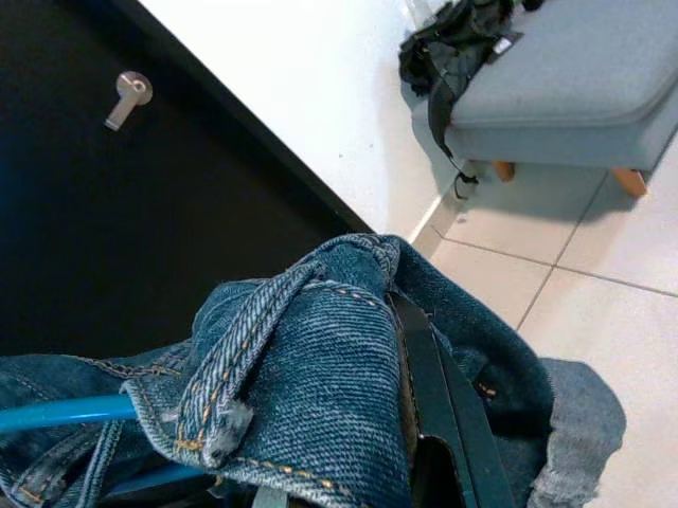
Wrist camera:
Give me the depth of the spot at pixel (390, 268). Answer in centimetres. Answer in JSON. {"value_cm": 10.1}
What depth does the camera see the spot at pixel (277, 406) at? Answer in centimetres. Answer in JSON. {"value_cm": 6.5}
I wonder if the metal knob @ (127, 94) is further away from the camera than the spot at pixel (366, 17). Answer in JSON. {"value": false}
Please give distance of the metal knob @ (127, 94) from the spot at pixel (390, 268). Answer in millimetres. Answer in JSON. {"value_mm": 897}
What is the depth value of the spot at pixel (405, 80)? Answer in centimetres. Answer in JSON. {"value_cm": 106.5}
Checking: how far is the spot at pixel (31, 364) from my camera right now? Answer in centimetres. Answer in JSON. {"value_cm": 13.2}
